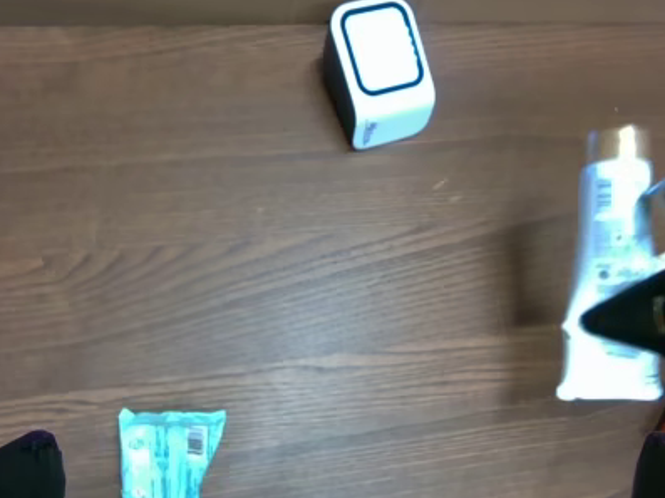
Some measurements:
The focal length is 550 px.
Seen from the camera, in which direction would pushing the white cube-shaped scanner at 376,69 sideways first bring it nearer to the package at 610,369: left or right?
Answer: right
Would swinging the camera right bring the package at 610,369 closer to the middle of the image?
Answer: yes
